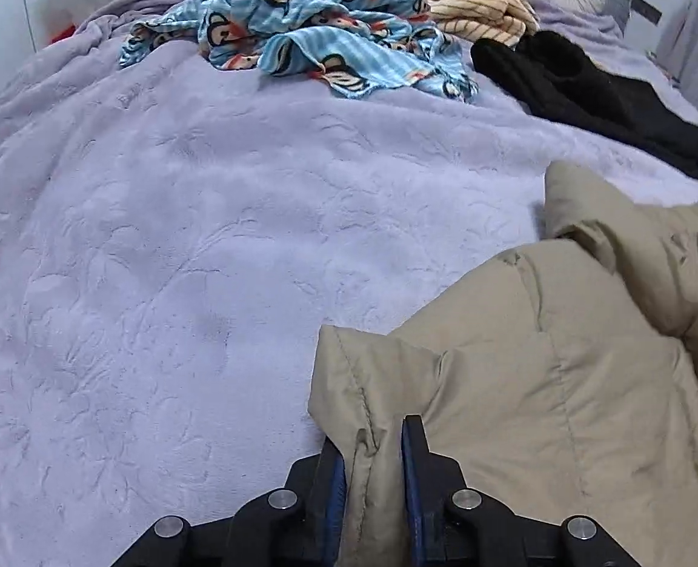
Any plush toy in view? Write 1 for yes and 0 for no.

0

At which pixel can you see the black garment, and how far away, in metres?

(603, 99), 0.353m

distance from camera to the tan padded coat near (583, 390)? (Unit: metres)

0.128m

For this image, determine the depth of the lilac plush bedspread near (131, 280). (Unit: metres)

0.189m

